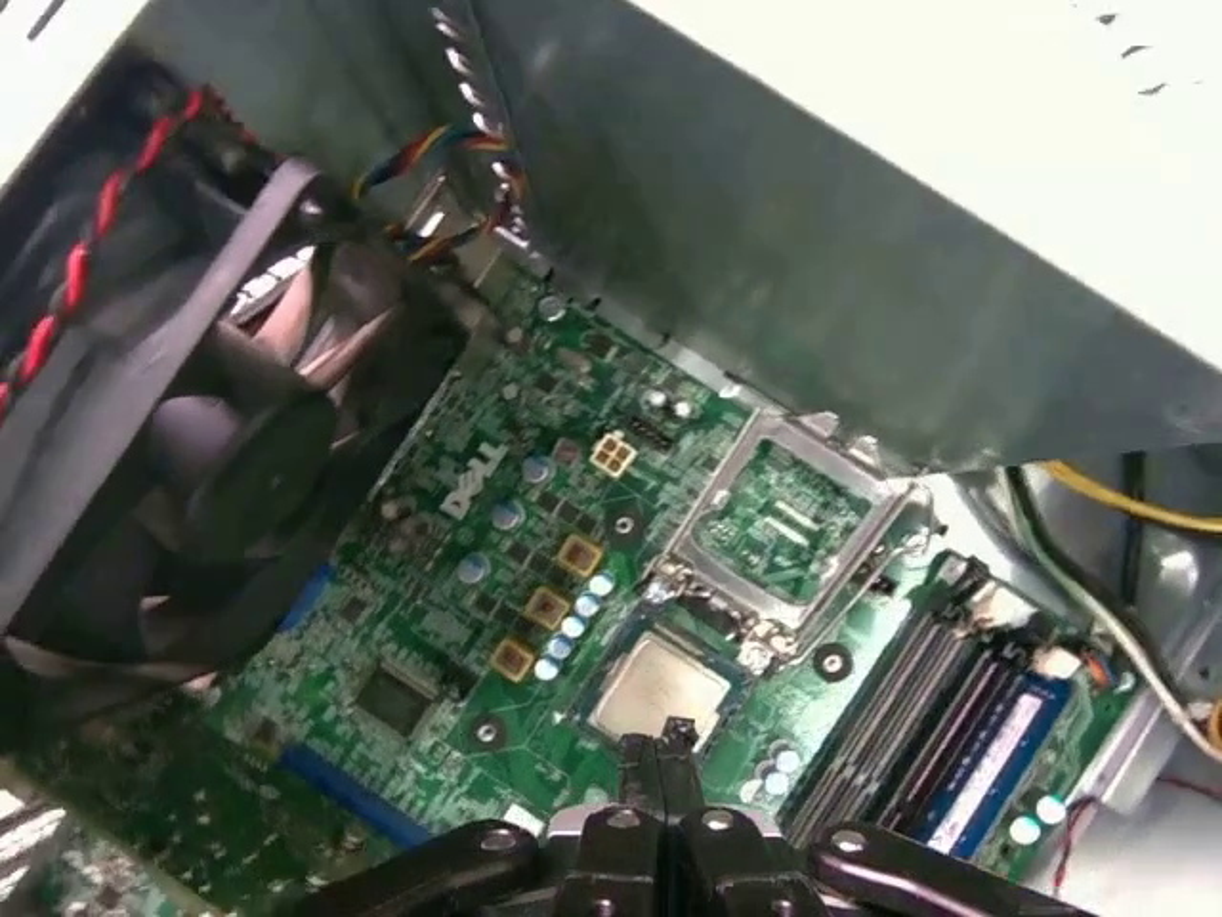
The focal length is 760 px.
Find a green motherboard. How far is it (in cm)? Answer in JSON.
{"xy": [438, 574], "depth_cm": 23.1}
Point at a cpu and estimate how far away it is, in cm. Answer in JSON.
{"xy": [661, 688], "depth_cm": 22.2}
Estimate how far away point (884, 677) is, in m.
0.223
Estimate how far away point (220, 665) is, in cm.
16.1
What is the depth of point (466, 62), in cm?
13.9
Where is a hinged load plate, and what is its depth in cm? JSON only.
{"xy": [787, 512], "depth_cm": 23.0}
